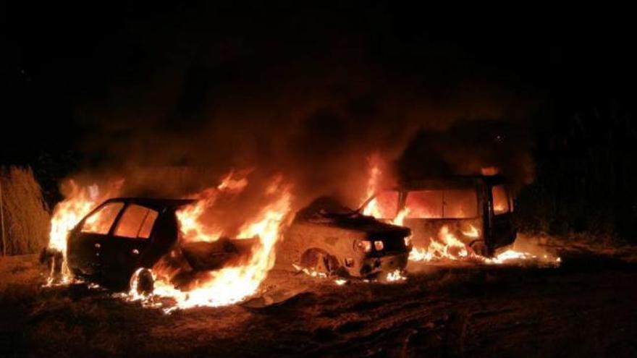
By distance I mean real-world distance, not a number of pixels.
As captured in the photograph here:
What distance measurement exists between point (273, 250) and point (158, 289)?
7.10ft

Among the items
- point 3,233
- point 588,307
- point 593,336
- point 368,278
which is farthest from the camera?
point 3,233

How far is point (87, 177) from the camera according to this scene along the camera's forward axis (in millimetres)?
15836

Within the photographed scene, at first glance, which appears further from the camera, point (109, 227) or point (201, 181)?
point (201, 181)

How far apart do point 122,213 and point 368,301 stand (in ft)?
13.1

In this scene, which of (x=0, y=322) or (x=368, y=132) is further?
(x=368, y=132)

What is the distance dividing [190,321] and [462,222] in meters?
5.64

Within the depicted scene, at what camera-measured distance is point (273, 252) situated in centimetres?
965

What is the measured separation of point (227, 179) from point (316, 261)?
2065 mm

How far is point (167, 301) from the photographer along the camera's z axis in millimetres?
8086

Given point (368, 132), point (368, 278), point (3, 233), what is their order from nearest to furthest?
point (368, 278), point (3, 233), point (368, 132)

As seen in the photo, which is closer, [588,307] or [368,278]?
[588,307]

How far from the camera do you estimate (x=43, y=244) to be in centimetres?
1230

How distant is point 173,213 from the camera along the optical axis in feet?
27.2

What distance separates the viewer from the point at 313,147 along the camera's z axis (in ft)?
43.7

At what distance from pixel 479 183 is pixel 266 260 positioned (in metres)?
4.32

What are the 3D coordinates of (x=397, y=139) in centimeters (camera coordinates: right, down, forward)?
(191, -96, 1380)

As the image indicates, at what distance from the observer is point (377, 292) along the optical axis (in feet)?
28.7

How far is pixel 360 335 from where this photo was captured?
6645 mm

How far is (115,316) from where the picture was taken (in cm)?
730

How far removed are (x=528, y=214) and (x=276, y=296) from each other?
1069 cm

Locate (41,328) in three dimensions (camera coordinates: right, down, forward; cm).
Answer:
(-323, 175, 666)

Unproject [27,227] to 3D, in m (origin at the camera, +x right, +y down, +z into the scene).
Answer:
(-6.17, 1.03, 12.10)
